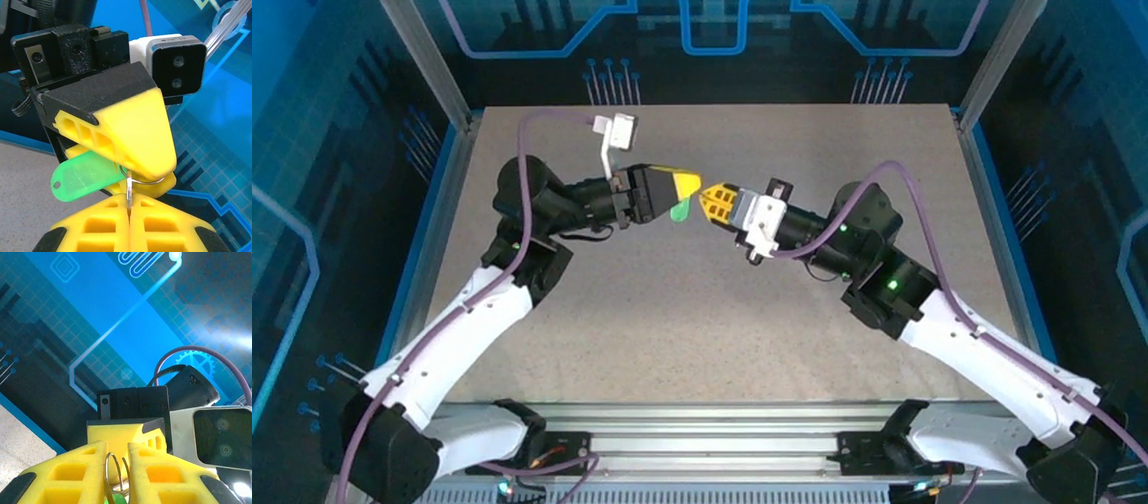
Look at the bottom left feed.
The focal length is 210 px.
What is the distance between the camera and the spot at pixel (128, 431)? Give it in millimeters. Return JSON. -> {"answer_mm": 116}
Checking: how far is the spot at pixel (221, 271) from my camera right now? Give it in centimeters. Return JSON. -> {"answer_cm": 67.1}
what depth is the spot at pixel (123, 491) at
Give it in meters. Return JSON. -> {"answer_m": 0.092}
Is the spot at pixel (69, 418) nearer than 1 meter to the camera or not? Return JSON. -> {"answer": true}
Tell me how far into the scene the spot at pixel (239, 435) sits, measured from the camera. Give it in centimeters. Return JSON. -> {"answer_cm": 14.4}
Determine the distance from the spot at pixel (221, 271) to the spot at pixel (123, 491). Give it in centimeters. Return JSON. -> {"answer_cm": 76.6}
